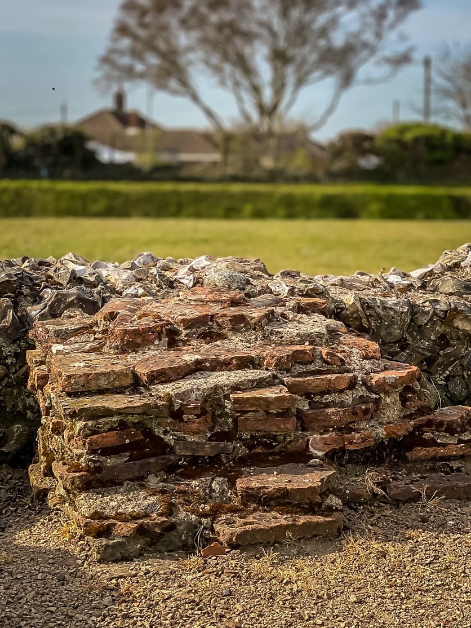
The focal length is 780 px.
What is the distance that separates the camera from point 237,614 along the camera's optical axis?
262 centimetres

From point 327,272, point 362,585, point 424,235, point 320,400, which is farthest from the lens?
point 424,235

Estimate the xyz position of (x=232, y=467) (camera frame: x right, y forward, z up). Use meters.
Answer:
(-0.01, 3.17, -0.62)

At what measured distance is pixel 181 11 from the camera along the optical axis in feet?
123

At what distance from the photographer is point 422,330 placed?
175 inches

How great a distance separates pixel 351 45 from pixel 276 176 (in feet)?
39.2

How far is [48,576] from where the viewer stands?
287 centimetres

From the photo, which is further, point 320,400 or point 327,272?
point 327,272

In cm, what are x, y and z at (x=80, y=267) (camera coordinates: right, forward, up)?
(-90, 455, 27)

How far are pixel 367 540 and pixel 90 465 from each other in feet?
3.63

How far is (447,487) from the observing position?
11.1 feet

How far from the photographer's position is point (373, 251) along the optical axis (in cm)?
1349

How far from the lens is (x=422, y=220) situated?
72.7ft

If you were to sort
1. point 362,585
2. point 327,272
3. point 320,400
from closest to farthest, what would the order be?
point 362,585 < point 320,400 < point 327,272

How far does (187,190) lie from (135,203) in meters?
1.56

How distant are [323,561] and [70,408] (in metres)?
1.12

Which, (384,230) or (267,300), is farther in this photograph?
(384,230)

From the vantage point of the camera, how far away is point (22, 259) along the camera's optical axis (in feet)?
15.7

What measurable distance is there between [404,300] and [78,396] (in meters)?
2.05

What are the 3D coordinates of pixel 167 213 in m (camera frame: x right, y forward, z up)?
(-1.97, 22.49, 2.88)

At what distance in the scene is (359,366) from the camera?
356cm

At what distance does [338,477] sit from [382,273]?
213cm

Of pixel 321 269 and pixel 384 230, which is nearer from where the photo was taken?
pixel 321 269
